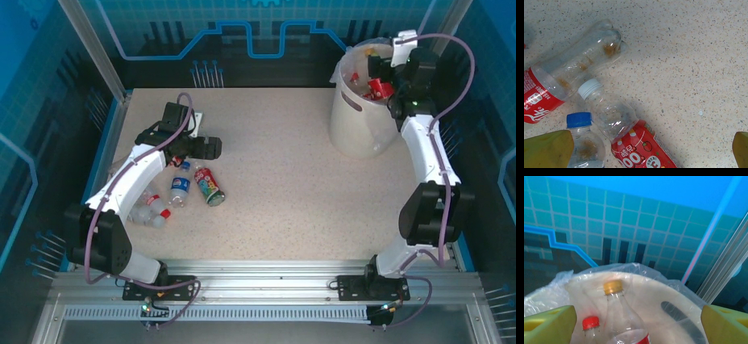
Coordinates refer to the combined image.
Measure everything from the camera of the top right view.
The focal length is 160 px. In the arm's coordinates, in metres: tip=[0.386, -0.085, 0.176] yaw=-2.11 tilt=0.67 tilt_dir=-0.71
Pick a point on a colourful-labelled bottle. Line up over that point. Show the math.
Colourful-labelled bottle: at (642, 147)
Where the gripper would land: (640, 124)
Gap right in the picture ≈ 0.002 m
Gap up in the picture ≈ -0.027 m
Picture right, in the arm's axes = (cos(yaw), sin(yaw)) = (cos(-2.11), sin(-2.11)) = (-0.513, -0.858)
Picture up, in the arm's axes = (-sin(yaw), cos(yaw)) = (0.858, -0.513)
Move = gap right · picture right + gap up · picture up = 0.002 · (-0.513, -0.858) + (-0.027) · (0.858, -0.513) = (-0.024, 0.012) m
New position = tip + move = (0.386, -0.085) + (-0.024, 0.012) = (0.362, -0.073) m
Distance to move = √((-0.024)² + 0.012²) = 0.027 m
Already lined up (within 0.02 m)? 0.027 ≥ 0.02, so no
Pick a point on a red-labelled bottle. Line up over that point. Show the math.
Red-labelled bottle: at (572, 76)
Where the gripper would land: (640, 124)
Gap right in the picture ≈ -0.091 m
Gap up in the picture ≈ 0.059 m
Picture right, in the arm's axes = (cos(yaw), sin(yaw)) = (cos(-2.11), sin(-2.11)) = (-0.513, -0.858)
Picture up, in the arm's axes = (-sin(yaw), cos(yaw)) = (0.858, -0.513)
Move = gap right · picture right + gap up · picture up = -0.091 · (-0.513, -0.858) + 0.059 · (0.858, -0.513) = (0.097, 0.048) m
New position = tip + move = (0.386, -0.085) + (0.097, 0.048) = (0.483, -0.037) m
Distance to move = √(0.097² + 0.048²) = 0.108 m
Already lined up (within 0.02 m)? 0.108 ≥ 0.02, so no
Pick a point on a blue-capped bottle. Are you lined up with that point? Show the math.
Blue-capped bottle: at (584, 147)
Where the gripper would land: (640, 124)
Gap right in the picture ≈ -0.069 m
Gap up in the picture ≈ -0.029 m
Picture right, in the arm's axes = (cos(yaw), sin(yaw)) = (cos(-2.11), sin(-2.11)) = (-0.513, -0.858)
Picture up, in the arm's axes = (-sin(yaw), cos(yaw)) = (0.858, -0.513)
Move = gap right · picture right + gap up · picture up = -0.069 · (-0.513, -0.858) + (-0.029) · (0.858, -0.513) = (0.011, 0.074) m
New position = tip + move = (0.386, -0.085) + (0.011, 0.074) = (0.397, -0.011) m
Distance to move = √(0.011² + 0.074²) = 0.075 m
Lined up (within 0.02 m)? 0.075 ≥ 0.02, so no
